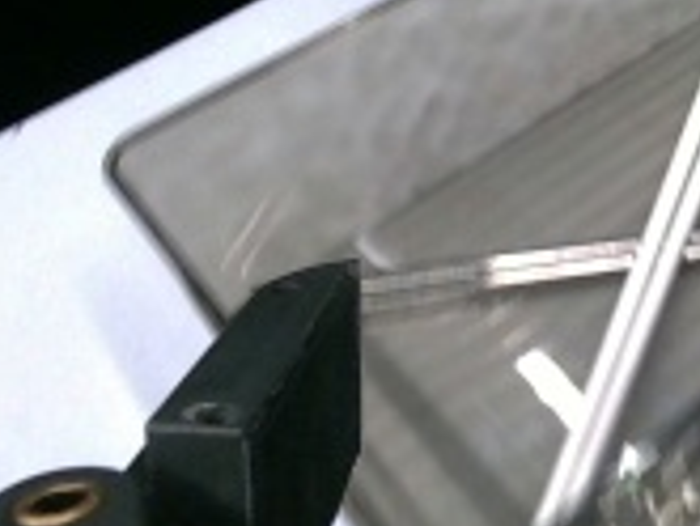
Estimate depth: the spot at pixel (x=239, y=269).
It's 0.293 m away.

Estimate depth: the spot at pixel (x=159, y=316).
It's 0.313 m away.

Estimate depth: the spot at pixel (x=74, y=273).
It's 0.336 m away.

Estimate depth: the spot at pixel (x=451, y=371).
It's 0.268 m away.

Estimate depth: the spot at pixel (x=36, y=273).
It's 0.341 m away.

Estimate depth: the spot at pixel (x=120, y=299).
It's 0.322 m away.

